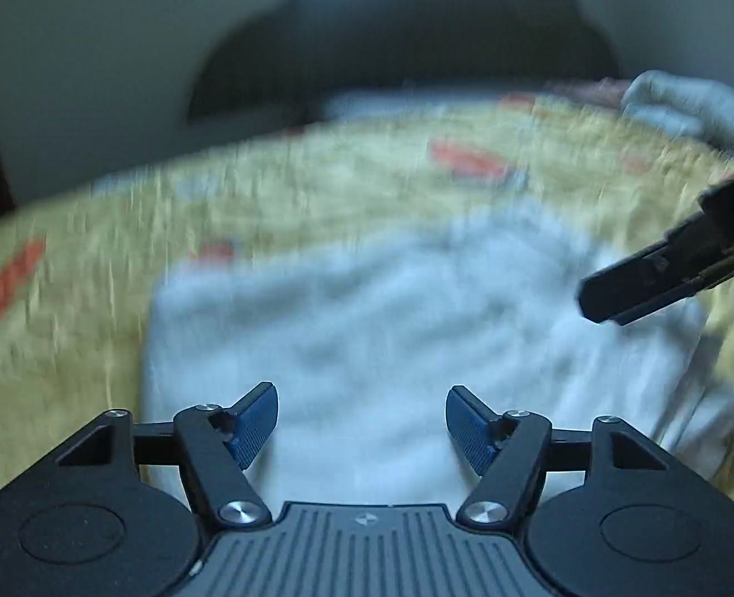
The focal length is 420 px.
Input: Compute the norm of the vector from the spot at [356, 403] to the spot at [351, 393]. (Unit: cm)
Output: 0.6 cm
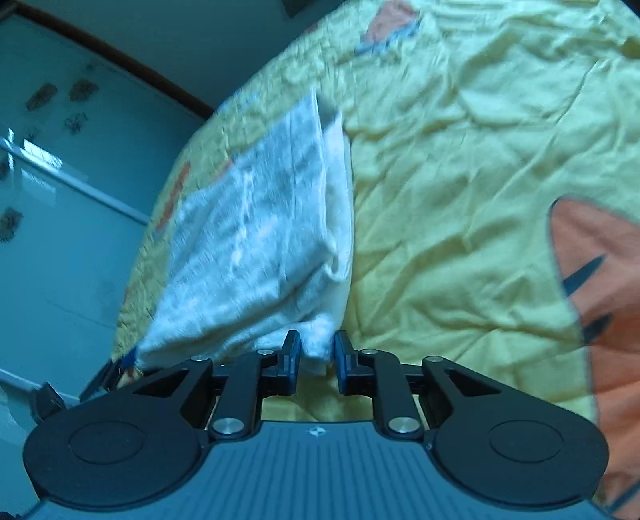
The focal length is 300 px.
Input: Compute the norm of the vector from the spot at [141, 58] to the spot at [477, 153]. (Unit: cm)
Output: 176.3 cm
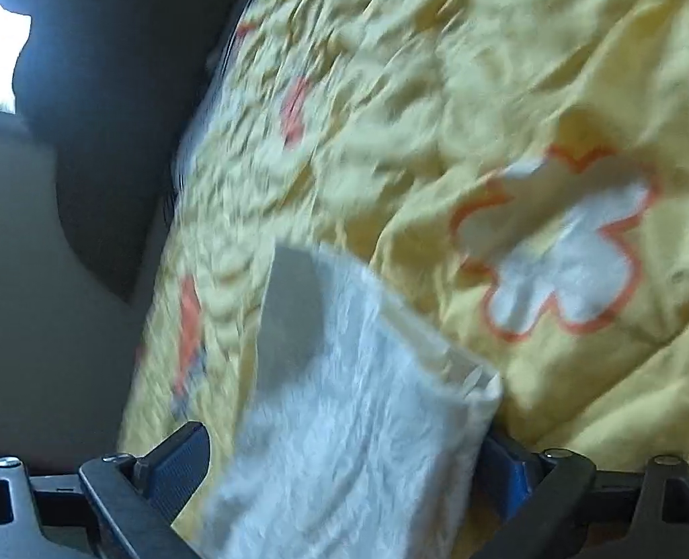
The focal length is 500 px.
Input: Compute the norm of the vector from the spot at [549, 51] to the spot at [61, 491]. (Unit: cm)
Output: 18.5 cm
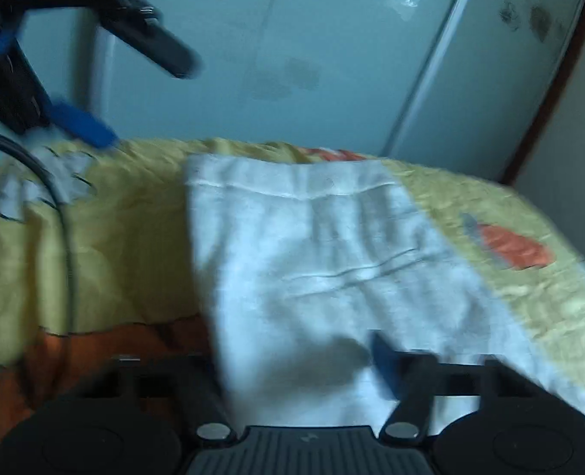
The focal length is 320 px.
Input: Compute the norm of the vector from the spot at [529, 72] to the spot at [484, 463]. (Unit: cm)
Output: 137.4 cm
